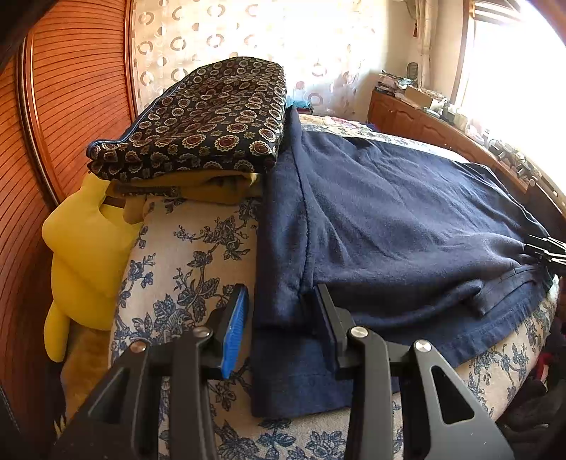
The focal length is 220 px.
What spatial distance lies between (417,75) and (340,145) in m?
2.311

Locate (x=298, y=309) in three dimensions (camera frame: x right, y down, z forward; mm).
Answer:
(9, 38, 107)

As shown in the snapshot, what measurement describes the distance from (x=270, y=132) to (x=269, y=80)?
0.558 feet

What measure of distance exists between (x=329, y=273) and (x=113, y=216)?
342 mm

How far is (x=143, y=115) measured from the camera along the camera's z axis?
180mm

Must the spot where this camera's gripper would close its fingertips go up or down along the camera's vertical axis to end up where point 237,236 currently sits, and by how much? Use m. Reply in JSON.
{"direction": "up", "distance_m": 0.033}

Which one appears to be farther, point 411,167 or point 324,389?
point 411,167

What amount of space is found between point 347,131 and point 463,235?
0.287 meters

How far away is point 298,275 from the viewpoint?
116 mm

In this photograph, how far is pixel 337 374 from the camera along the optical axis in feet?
0.208

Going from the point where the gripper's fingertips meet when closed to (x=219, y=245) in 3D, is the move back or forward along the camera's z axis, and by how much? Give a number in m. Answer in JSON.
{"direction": "forward", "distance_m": 0.023}

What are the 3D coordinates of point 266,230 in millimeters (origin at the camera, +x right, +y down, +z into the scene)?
(-9, -3, 134)

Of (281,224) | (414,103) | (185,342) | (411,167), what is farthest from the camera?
(414,103)

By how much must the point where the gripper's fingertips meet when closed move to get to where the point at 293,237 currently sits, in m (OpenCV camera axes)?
(0.007, -0.033, 0.002)

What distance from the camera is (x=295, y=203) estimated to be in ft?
0.502

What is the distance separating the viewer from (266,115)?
17.8cm

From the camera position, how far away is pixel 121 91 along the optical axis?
0.634 meters

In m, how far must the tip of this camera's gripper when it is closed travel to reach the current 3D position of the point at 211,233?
0.072

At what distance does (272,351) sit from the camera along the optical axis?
0.100m

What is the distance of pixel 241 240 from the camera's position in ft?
0.523

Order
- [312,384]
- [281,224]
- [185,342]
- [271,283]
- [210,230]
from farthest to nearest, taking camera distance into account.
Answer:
[210,230] → [281,224] → [271,283] → [312,384] → [185,342]

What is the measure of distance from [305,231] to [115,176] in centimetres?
16.5

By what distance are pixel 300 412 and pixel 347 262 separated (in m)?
0.091

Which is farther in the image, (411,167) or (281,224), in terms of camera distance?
(411,167)

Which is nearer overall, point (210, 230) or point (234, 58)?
point (210, 230)

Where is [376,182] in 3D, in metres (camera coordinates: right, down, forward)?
(0.104, -0.058, 0.218)

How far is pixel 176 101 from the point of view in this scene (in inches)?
8.10
